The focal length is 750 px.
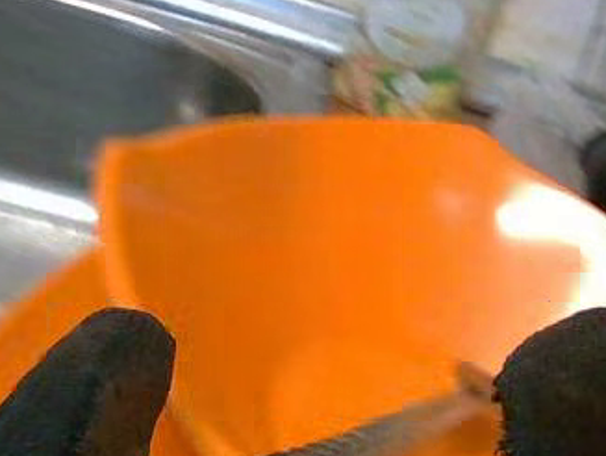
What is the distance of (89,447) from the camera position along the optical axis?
7.0 cm

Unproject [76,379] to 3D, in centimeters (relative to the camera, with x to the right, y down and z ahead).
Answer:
(-2.4, 1.6, 7.7)

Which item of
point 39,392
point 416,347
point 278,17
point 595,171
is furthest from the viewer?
point 278,17

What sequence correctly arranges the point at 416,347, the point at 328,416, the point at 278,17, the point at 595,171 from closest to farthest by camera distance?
the point at 328,416 → the point at 416,347 → the point at 595,171 → the point at 278,17

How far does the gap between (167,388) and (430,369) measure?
143 mm

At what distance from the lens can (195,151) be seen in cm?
19.7

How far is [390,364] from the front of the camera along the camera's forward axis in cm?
22.8

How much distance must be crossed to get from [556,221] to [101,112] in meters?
0.336

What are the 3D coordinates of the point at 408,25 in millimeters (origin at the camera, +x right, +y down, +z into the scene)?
(59, -114, 429)

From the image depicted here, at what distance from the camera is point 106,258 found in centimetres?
14.4

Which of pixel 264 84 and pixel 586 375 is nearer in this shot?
pixel 586 375

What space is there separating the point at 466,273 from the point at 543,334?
0.147 m

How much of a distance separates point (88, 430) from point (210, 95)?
1.339ft

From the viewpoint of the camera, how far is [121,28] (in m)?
0.475

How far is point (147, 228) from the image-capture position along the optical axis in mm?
168

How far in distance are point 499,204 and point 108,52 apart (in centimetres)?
31.4

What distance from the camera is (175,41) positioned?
18.58 inches

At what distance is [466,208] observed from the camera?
9.93 inches

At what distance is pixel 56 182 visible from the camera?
518mm

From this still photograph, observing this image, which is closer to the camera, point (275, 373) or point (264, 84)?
point (275, 373)

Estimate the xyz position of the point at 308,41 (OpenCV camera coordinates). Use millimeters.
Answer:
(3, -128, 523)

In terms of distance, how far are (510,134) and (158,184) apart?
32.0cm
